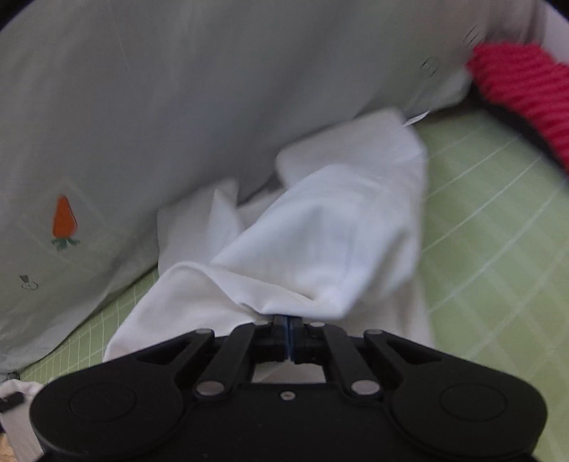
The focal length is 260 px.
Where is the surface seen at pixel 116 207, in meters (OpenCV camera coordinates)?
(-0.181, -0.040, 0.230)

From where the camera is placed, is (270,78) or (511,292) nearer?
(511,292)

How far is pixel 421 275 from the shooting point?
201 millimetres

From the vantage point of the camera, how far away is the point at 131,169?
8.20 inches

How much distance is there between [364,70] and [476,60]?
0.184 metres

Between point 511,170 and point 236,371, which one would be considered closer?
point 236,371

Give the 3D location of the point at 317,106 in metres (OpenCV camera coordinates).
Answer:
(0.027, -0.141, 0.239)

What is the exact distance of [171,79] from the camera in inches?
6.49

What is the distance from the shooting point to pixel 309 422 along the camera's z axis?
0.045 m

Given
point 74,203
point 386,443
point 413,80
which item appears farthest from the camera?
point 413,80

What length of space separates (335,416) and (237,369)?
29 mm

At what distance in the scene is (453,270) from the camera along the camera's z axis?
191 millimetres

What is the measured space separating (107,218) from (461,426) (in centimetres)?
31.0

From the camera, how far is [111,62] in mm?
128

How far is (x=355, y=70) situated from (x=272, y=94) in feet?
0.297

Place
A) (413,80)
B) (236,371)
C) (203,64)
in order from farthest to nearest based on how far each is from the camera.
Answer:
(413,80)
(203,64)
(236,371)

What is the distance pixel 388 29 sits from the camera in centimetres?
18.5

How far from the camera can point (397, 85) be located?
0.246 metres

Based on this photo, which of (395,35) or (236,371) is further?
(395,35)

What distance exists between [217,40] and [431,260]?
0.254m

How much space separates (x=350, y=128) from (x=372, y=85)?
0.056 metres

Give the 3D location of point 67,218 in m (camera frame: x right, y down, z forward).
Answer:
(-0.236, -0.029, 0.204)

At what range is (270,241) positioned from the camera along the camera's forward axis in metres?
0.148
